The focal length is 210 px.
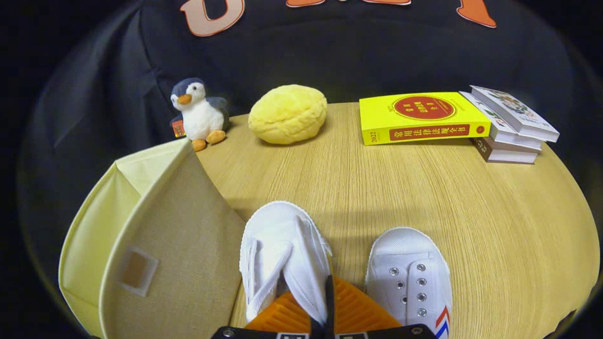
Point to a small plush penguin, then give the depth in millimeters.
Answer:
[198,112], 474 millimeters

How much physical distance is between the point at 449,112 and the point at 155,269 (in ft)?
1.65

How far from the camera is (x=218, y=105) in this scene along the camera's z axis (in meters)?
0.49

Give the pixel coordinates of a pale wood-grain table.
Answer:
(417, 196)

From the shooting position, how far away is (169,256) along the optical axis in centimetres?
13.0

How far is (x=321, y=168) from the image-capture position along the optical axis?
357mm

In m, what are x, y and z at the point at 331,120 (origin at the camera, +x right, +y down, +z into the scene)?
(0.069, -0.134, 0.483)

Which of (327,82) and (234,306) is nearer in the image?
(234,306)

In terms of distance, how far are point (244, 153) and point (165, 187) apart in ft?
1.02

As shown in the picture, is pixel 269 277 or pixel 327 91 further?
pixel 327 91

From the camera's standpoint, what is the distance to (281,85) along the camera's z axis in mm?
644

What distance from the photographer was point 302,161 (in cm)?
38.4

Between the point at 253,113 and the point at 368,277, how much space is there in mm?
371

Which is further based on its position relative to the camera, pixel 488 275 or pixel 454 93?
pixel 454 93

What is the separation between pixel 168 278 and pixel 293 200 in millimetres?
222

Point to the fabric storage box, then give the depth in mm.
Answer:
[161,261], 120 mm

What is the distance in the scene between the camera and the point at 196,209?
17.3cm

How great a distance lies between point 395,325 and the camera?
0.204ft

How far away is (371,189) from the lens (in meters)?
0.30

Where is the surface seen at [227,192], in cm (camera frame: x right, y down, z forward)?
(-13.7, 4.5, 36.8)

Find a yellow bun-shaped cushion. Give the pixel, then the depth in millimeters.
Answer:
(288, 113), 373 millimeters
